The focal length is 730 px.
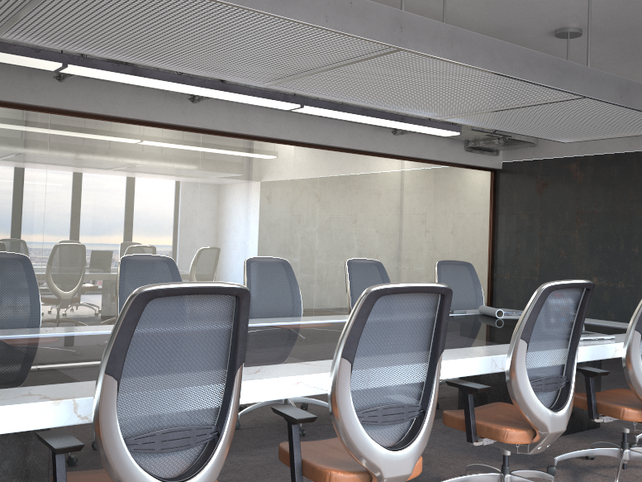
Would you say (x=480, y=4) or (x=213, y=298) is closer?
(x=213, y=298)

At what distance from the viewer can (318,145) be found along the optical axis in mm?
8706

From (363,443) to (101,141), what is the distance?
5395 mm

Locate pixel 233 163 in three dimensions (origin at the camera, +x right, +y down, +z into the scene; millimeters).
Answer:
(-959, -855, 8078)

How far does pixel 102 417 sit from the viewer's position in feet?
7.25

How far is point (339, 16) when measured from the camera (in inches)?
136

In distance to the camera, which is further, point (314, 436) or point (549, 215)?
point (549, 215)

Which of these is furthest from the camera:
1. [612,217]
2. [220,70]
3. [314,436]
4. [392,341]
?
[612,217]

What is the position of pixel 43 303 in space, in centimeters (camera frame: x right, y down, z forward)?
(-257, 58, 696)

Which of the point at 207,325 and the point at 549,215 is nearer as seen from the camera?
the point at 207,325

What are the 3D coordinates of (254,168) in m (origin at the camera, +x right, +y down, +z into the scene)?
(-0.74, -0.82, 8.24)

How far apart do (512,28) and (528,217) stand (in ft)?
12.9

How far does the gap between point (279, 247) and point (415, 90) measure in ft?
13.0

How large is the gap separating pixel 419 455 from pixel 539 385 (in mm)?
916

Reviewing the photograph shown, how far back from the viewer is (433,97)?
196 inches

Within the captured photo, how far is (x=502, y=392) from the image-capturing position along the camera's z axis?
16.5 feet

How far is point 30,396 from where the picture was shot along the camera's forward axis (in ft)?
8.19

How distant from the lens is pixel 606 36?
682 cm

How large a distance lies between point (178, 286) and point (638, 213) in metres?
7.87

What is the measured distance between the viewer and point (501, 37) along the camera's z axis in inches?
277

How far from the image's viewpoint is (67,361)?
3.20m

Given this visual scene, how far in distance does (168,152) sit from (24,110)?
1.43 m

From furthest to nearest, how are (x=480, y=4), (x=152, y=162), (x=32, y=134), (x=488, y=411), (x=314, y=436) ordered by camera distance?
1. (x=152, y=162)
2. (x=32, y=134)
3. (x=480, y=4)
4. (x=314, y=436)
5. (x=488, y=411)
